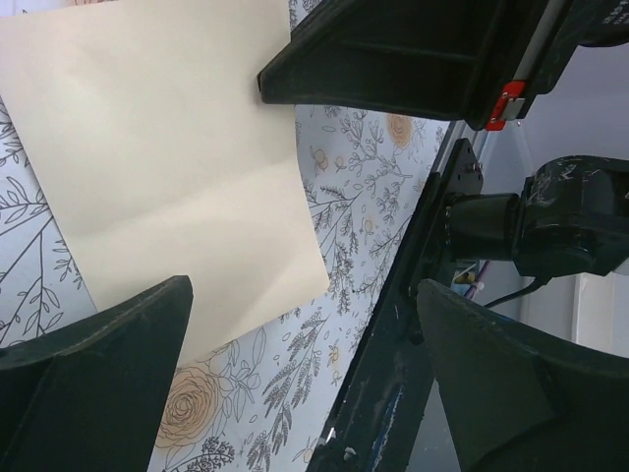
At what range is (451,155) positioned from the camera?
39.0 centimetres

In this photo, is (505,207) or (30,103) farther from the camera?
(505,207)

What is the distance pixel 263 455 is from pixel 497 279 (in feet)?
1.322

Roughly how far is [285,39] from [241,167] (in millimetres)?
59

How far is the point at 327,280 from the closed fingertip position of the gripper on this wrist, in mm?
91

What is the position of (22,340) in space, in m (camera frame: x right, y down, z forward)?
(-0.101, 0.036, 0.135)

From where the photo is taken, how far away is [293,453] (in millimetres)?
233

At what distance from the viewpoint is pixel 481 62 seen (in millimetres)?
137

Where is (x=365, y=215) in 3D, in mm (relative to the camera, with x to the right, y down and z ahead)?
(43, -17, 285)

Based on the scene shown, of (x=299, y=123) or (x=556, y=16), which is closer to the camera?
(x=556, y=16)

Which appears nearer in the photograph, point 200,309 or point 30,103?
point 30,103

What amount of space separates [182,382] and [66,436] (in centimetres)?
11.2

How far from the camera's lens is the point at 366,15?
0.434 ft

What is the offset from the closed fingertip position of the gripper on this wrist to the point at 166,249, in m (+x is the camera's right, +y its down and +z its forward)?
(-0.060, -0.014, 0.018)

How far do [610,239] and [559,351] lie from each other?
0.797 feet

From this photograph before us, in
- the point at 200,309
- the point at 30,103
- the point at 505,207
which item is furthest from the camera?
the point at 505,207

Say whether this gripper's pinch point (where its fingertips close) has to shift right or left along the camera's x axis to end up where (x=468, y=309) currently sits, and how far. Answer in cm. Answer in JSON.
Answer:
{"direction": "right", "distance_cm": 4.6}

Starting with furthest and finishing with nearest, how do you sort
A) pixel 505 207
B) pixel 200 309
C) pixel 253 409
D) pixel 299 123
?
pixel 505 207
pixel 299 123
pixel 253 409
pixel 200 309

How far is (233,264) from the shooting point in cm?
18.9

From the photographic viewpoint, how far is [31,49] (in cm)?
12.9

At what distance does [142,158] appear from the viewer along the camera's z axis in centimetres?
15.3

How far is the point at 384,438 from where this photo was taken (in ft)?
1.002

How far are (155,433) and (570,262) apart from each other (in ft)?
0.965

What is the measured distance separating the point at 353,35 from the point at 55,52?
0.342 feet

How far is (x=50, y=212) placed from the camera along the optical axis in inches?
5.55

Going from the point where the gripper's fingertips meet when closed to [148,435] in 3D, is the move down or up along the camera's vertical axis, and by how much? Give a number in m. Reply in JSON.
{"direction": "down", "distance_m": 0.039}

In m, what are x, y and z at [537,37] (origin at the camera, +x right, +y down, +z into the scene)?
(0.074, -0.065, 0.123)
